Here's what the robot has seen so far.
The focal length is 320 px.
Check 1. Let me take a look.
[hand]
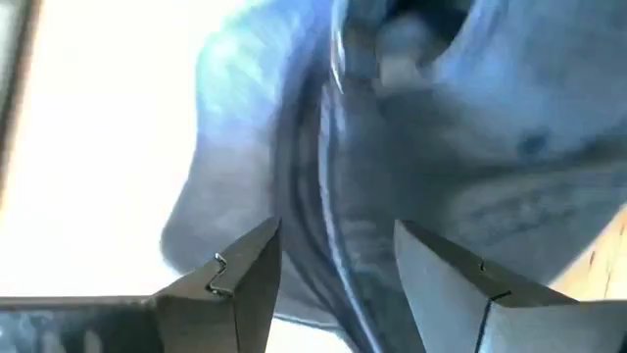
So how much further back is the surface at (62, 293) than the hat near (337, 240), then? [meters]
~0.098 m.
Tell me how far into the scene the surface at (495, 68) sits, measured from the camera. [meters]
~0.154 m.
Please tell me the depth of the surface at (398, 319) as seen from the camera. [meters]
~0.161 m.
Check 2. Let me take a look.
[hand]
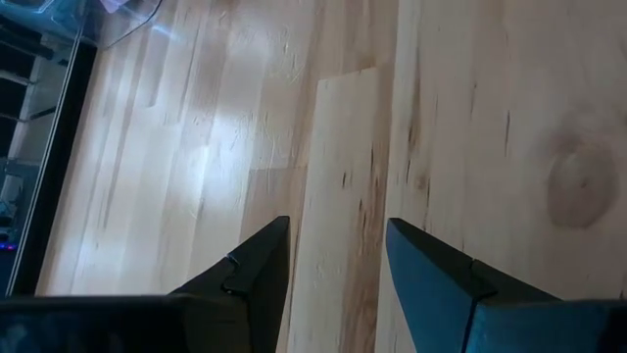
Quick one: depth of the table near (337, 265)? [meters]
~0.150 m.
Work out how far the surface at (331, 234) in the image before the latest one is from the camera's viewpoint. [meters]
~0.178 m.
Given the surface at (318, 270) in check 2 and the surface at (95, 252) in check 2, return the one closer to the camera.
The surface at (318, 270) in check 2.
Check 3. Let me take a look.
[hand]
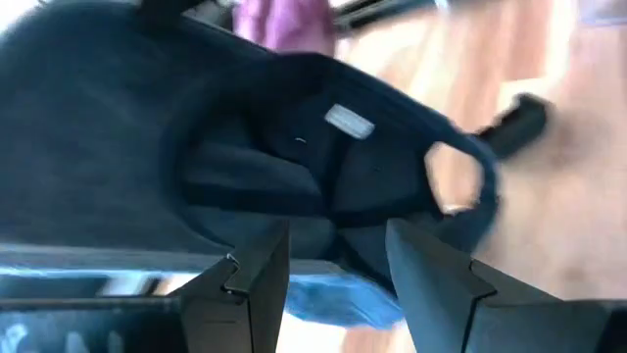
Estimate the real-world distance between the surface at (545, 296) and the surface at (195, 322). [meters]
~0.063 m.
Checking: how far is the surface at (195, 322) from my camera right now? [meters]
~0.037 m.
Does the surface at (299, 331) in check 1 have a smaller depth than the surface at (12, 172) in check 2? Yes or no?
Yes.
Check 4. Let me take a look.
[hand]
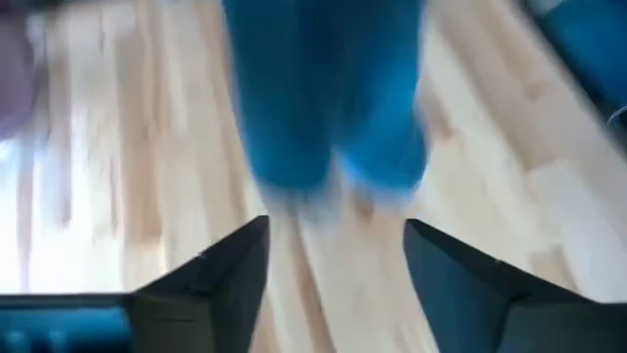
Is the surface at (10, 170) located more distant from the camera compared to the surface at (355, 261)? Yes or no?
Yes.
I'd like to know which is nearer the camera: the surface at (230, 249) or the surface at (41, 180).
The surface at (230, 249).
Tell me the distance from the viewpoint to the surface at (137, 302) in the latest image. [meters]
~0.036 m.
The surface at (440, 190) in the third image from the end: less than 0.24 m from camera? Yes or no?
Yes.
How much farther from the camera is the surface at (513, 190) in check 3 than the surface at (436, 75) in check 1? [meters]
0.107 m.
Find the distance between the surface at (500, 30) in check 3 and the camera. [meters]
~0.397 m.
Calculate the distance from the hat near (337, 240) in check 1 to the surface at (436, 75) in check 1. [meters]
~0.103 m.
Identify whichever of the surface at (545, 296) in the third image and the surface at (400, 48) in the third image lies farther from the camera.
The surface at (400, 48) in the third image.
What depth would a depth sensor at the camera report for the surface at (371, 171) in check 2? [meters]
~0.151 m.
